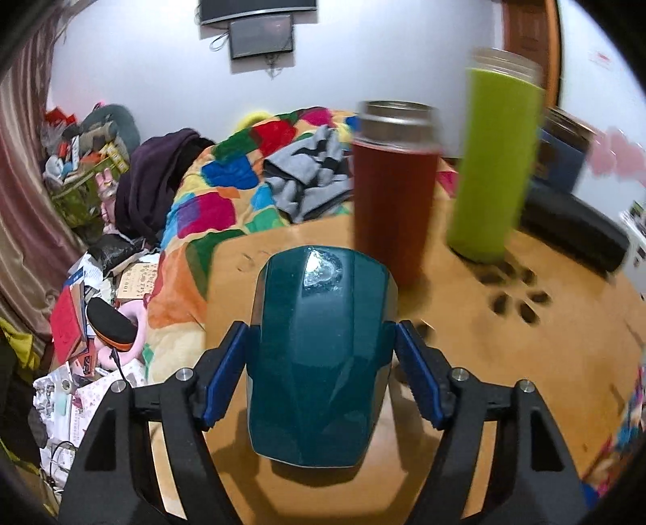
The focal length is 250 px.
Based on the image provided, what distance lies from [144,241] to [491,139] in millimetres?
757

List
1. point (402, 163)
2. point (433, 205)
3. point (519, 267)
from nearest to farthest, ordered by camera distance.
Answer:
point (402, 163), point (433, 205), point (519, 267)

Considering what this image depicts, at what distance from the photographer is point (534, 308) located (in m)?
0.150

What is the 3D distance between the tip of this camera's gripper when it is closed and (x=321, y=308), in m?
0.042

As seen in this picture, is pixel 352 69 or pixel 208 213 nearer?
pixel 208 213

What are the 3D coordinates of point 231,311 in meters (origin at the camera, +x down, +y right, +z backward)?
(0.039, -0.072, -0.182)

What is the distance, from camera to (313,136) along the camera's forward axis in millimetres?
622

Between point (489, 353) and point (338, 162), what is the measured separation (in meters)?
0.574

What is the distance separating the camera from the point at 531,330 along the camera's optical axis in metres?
0.136

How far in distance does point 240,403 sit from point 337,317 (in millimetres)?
94

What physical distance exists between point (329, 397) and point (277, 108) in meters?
1.787

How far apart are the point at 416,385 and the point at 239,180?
0.663 meters

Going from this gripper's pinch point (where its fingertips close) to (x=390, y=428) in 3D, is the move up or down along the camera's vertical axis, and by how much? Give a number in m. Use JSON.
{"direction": "down", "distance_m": 0.057}

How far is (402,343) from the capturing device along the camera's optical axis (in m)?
0.098

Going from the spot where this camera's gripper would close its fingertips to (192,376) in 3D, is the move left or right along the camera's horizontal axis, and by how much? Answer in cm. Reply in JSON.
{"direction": "left", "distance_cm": 4.4}

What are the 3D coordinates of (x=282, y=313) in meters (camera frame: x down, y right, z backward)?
(0.020, -0.016, -0.093)

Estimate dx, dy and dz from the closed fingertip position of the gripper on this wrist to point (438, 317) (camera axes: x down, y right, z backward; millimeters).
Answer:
(6, 82, -31)

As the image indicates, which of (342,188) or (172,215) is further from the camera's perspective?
(172,215)

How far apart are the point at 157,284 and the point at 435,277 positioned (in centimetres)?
47.5

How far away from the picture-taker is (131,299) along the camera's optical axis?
0.456 meters

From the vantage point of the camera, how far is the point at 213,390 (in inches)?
2.62

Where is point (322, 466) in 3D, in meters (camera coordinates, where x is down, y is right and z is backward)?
(0.079, 0.000, -0.071)

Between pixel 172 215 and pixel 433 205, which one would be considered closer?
pixel 433 205

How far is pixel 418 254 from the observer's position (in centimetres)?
16.6

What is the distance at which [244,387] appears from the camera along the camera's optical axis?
0.443 feet

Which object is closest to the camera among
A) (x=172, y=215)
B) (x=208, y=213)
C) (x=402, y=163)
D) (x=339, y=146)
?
(x=402, y=163)

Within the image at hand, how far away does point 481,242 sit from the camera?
183 millimetres
